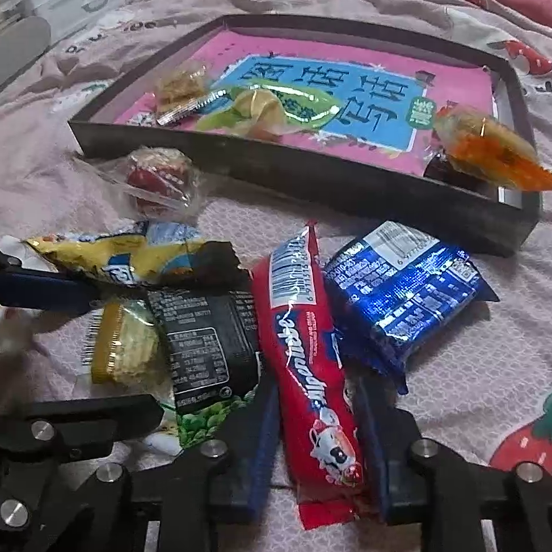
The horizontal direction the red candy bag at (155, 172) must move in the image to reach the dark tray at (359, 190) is right.
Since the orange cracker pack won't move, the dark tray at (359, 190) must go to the right in the image to meet it.
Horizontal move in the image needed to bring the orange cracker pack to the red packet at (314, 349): left.
